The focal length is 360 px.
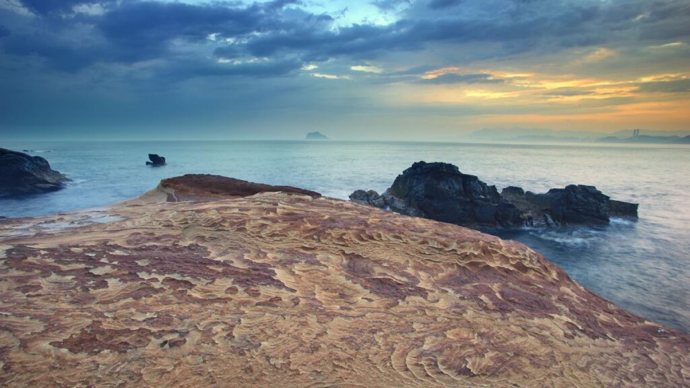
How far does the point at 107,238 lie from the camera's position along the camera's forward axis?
734 centimetres

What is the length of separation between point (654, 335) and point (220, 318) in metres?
7.00

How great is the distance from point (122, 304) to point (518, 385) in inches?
203

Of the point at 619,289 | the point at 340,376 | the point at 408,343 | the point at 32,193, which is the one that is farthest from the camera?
the point at 32,193

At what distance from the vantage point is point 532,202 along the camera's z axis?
96.9 feet

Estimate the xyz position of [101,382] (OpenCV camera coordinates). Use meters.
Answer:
(-2.40, 1.86, 3.55)

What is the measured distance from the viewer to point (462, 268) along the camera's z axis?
23.6ft

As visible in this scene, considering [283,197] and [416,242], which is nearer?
[416,242]

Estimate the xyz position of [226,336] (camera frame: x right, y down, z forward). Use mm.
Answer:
(-1477, 1769, 4477)

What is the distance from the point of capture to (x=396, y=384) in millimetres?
3996

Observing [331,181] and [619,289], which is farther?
[331,181]

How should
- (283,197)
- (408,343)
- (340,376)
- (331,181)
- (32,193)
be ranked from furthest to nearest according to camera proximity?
(331,181), (32,193), (283,197), (408,343), (340,376)

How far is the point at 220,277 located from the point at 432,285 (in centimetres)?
367

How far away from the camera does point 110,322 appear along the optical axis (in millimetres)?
4453

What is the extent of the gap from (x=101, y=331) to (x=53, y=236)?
451cm

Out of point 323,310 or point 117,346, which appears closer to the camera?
point 117,346

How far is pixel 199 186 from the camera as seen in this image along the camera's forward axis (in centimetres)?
1570

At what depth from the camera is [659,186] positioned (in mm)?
48125

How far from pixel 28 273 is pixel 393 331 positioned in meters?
5.47

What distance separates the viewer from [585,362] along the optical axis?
15.9ft

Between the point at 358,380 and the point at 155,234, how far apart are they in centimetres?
581

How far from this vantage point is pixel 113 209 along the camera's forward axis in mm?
10703

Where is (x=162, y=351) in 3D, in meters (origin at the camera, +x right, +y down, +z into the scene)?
(-2.06, 1.78, 4.05)
